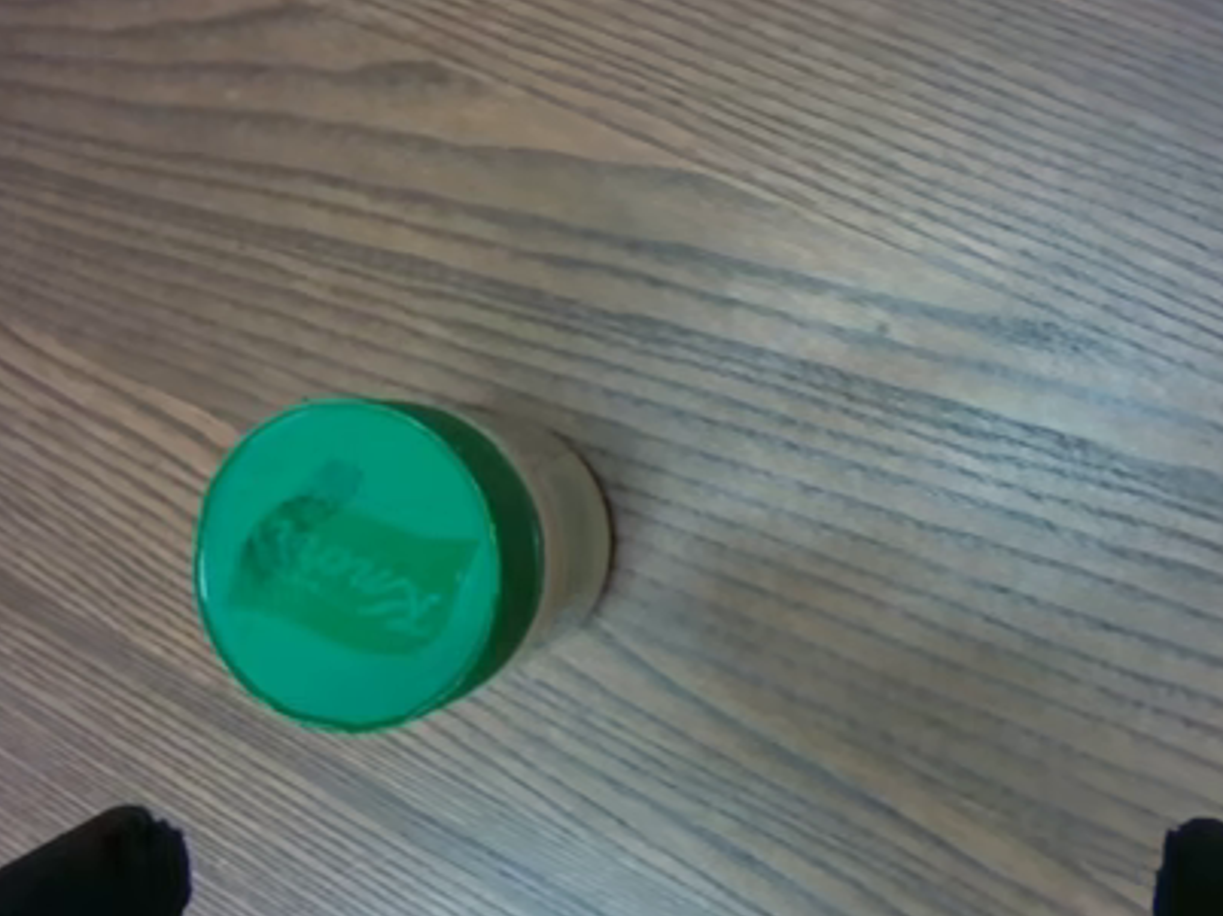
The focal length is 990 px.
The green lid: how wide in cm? It's about 6.8 cm across.
